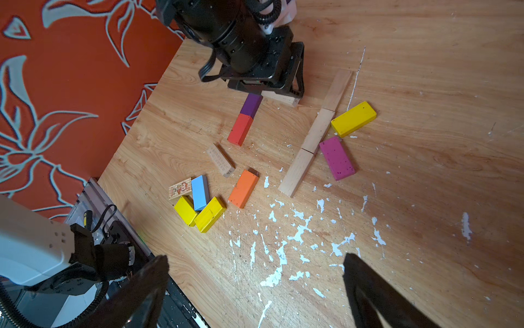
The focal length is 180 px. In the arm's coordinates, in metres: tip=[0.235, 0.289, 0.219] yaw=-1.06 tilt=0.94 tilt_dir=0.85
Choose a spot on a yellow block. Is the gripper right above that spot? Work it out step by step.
Yellow block: at (361, 114)
Where the gripper would land: (314, 252)
Gap right in the picture ≈ 0.094 m
Gap up in the picture ≈ 0.186 m
Picture right, in the arm's axes = (cos(yaw), sin(yaw)) = (cos(-1.06), sin(-1.06)) = (0.489, -0.872)
Picture up, in the arm's axes = (-sin(yaw), cos(yaw)) = (0.872, 0.489)
Move = gap right × picture right + gap up × picture up = 0.094 × (0.489, -0.872) + 0.186 × (0.872, 0.489) = (0.208, 0.009) m
Target = tip + move = (0.235, 0.289) + (0.208, 0.009) = (0.443, 0.298) m
Length of the move = √(0.208² + 0.009²) = 0.208 m
Lined up (within 0.02 m)? 0.208 ≥ 0.02, so no
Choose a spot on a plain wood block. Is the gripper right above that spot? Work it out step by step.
Plain wood block: at (295, 173)
Where the gripper would land: (314, 252)
Gap right in the picture ≈ -0.016 m
Gap up in the picture ≈ 0.109 m
Picture right, in the arm's axes = (cos(yaw), sin(yaw)) = (cos(-1.06), sin(-1.06)) = (0.489, -0.872)
Picture up, in the arm's axes = (-sin(yaw), cos(yaw)) = (0.872, 0.489)
Move = gap right × picture right + gap up × picture up = -0.016 × (0.489, -0.872) + 0.109 × (0.872, 0.489) = (0.087, 0.067) m
Target = tip + move = (0.235, 0.289) + (0.087, 0.067) = (0.322, 0.356) m
Length of the move = √(0.087² + 0.067²) = 0.110 m
Lined up (within 0.02 m)? 0.110 ≥ 0.02, so no
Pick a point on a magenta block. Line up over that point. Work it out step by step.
Magenta block: at (339, 163)
Where the gripper would land: (314, 252)
Gap right in the picture ≈ 0.051 m
Gap up in the picture ≈ 0.116 m
Picture right, in the arm's axes = (cos(yaw), sin(yaw)) = (cos(-1.06), sin(-1.06)) = (0.489, -0.872)
Picture up, in the arm's axes = (-sin(yaw), cos(yaw)) = (0.872, 0.489)
Move = gap right × picture right + gap up × picture up = 0.051 × (0.489, -0.872) + 0.116 × (0.872, 0.489) = (0.126, 0.012) m
Target = tip + move = (0.235, 0.289) + (0.126, 0.012) = (0.361, 0.301) m
Length of the move = √(0.126² + 0.012²) = 0.127 m
Lined up before moving (within 0.02 m)? 0.127 ≥ 0.02, so no
